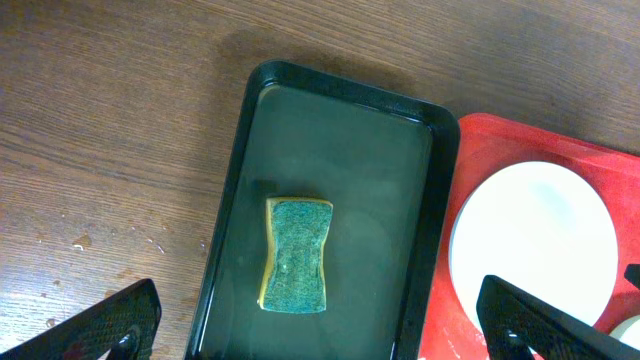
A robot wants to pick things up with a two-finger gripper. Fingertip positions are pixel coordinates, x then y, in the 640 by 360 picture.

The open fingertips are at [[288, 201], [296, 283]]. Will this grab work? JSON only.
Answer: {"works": false, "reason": "too_narrow"}

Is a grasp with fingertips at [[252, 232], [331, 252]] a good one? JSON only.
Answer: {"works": true}

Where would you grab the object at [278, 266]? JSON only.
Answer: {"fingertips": [[255, 251], [331, 254]]}

